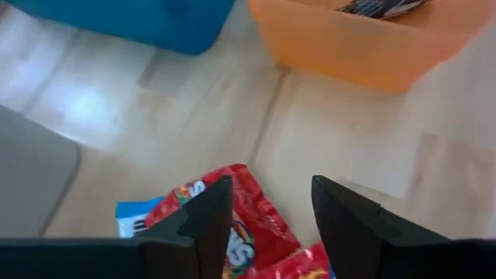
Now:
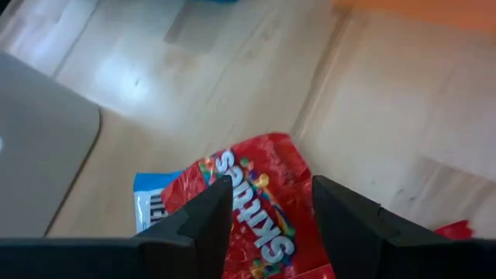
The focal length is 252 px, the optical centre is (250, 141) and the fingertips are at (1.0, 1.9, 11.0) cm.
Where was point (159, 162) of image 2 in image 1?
[135, 192]
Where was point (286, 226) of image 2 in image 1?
[247, 236]
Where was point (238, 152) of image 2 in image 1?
[207, 180]
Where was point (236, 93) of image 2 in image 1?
[202, 131]
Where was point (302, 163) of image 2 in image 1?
[257, 188]
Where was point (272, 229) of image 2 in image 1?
[236, 239]
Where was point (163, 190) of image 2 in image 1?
[145, 215]
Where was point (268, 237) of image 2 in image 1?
[234, 245]
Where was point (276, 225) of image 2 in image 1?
[239, 235]
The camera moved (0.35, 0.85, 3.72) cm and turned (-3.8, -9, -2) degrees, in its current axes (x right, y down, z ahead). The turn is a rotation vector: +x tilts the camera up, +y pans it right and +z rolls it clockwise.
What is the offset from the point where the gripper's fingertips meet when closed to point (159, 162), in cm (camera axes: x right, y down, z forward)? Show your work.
In image 1: (135, 192)
Lens distortion: small
Without the rotation = (135, 192) rotated by (3.8, 9, 2) degrees = (180, 169)
Parallax in x = 180 − 159 = 21 px
Pixels from centre = 180 − 250 = -70 px
Depth = (focal length × move right − pixels from centre × move ahead) / parallax = (252 × 0.35 − (-70) × 3.72) / 21 = (88.2 − (-260.4)) / 21 = 348.6 / 21 = 16.6 cm
Right of the camera = (x − centre x) × depth / focal length = (159 − 250) × 16.6 / 252 = -6.0 cm
Down from the camera = (y − centre y) × depth / focal length = (162 − 141) × 16.6 / 252 = 1.4 cm
Offset = (right, down, depth) − fingertips = (-6.0, 1.4, 16.6) − (1.0, 1.9, 11.0) = (-7.0, -0.5, 5.6) cm
If I closed now, would that point be between the fingertips? no
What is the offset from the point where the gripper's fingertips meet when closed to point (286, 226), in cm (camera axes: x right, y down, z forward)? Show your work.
In image 1: (247, 236)
Lens distortion: small
Without the rotation = (247, 236) rotated by (3.8, 9, 2) degrees = (283, 219)
Parallax in y = 219 − 226 = -7 px, too small to triangulate
Depth by eye ≈ 11.3 cm
Right of the camera = (x − centre x) × depth / focal length = (286 − 250) × 11.3 / 252 = 1.6 cm
Down from the camera = (y − centre y) × depth / focal length = (226 − 141) × 11.3 / 252 = 3.8 cm
Offset = (right, down, depth) − fingertips = (1.6, 3.8, 11.3) − (1.0, 1.9, 11.0) = (0.6, 1.9, 0.3) cm
If I closed now, would that point be between the fingertips? no
